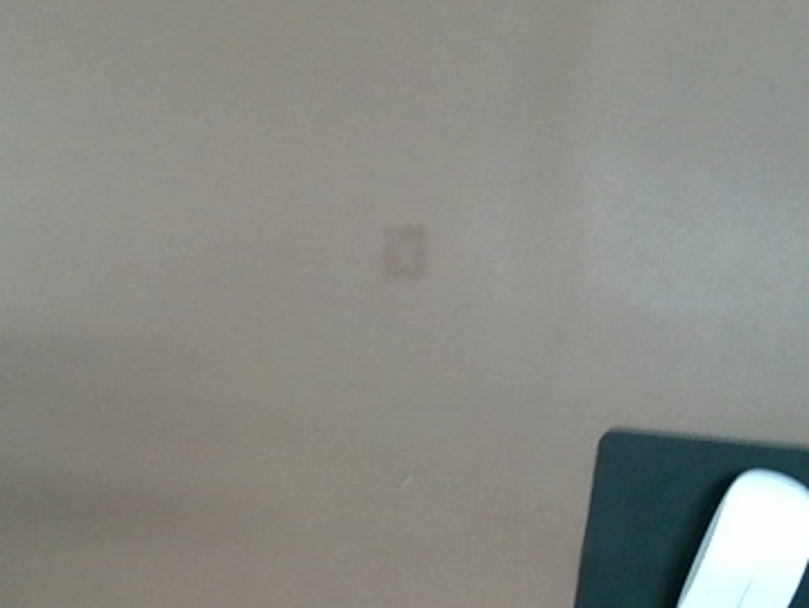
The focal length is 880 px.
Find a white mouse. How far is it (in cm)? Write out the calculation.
Pixel: (751, 559)
Opposite edges: (699, 548), (795, 587)
Span in pixels = √((795 − 699)² + (587 − 548)²) = 104 px
True span ≈ 6.0 cm
Distance = focal length × true span ÷ span in pixels = 880 × 6.0 ÷ 104 = 50.8 cm
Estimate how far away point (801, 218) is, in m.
0.485
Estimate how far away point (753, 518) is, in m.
0.493
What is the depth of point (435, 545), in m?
0.522
